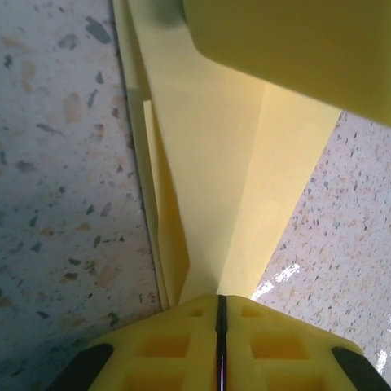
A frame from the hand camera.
Your fingertips get to the folded paper located at [226, 163] if you move the hand 1 millimetre right, 42 millimetres up and 11 millimetres forward.
